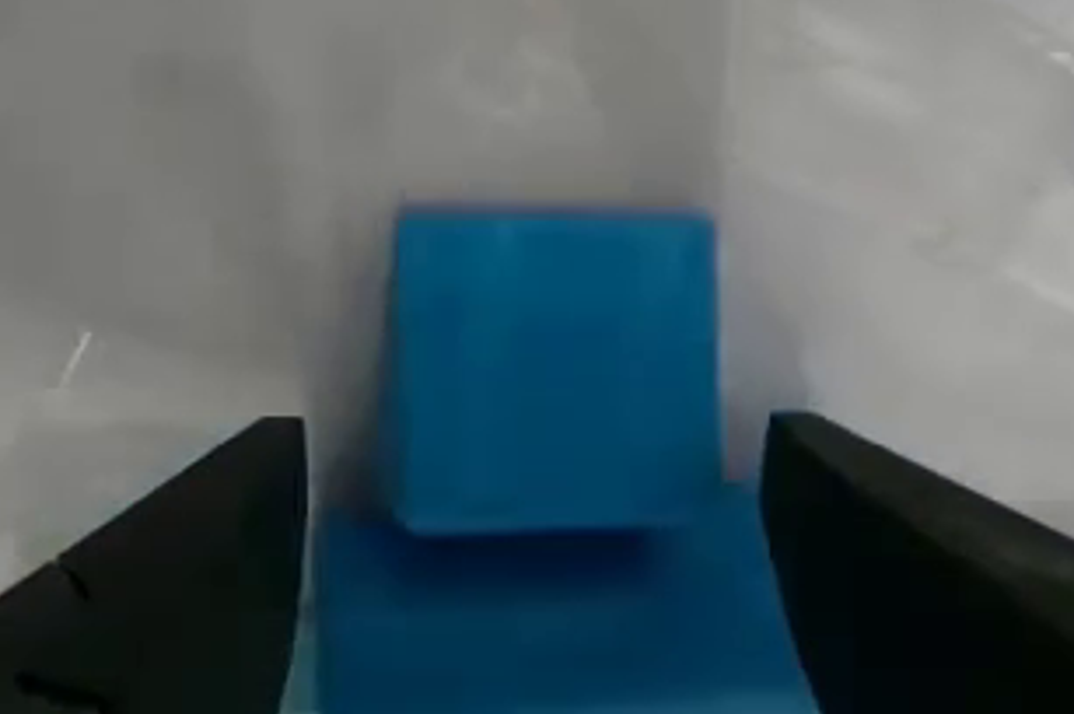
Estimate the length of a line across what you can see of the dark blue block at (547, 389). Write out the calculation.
Actual size ≈ 3.1 cm
Endpoints: (547, 208), (547, 533)
Apparent size = 533 − 208 = 325 px
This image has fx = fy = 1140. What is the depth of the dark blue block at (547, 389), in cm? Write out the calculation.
Depth = focal length × actual size ÷ apparent size = 1140 × 3.1 ÷ 325 = 10.9 cm
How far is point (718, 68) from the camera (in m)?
0.10
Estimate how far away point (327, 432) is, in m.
0.13
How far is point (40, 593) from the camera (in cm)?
7.0
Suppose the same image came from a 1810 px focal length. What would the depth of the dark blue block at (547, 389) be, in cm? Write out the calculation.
Depth = focal length × actual size ÷ apparent size = 1810 × 3.1 ÷ 325 = 17.3 cm
